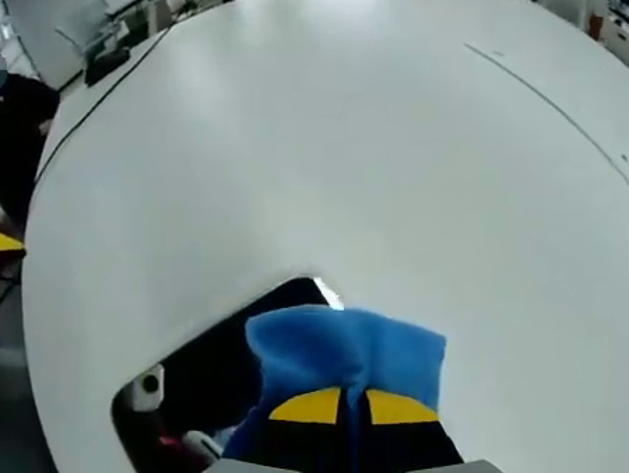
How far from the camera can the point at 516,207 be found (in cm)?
16.6

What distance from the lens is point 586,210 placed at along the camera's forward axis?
0.522ft

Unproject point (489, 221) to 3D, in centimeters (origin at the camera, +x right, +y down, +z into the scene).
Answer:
(11.0, -1.1, 16.4)

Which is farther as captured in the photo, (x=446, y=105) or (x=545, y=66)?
(x=545, y=66)

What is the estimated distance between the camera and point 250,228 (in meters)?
0.18

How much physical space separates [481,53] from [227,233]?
1.157ft

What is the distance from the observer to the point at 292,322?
5.16 inches

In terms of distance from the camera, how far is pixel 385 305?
148 millimetres

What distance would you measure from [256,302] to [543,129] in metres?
0.28

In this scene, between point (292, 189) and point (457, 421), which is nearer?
point (457, 421)

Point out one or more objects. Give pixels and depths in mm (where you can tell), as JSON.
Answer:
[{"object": "blue cloth", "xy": [343, 349], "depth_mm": 120}, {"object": "mirror", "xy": [210, 379]}]

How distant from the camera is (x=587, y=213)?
0.517ft

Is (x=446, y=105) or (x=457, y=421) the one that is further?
(x=446, y=105)

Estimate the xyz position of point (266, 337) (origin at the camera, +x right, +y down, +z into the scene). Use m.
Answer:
(-0.023, 0.046, 0.129)

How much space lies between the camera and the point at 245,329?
0.14 metres

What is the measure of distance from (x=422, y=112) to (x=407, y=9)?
301 mm

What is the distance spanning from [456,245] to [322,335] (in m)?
0.10

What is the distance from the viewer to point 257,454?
0.06 metres
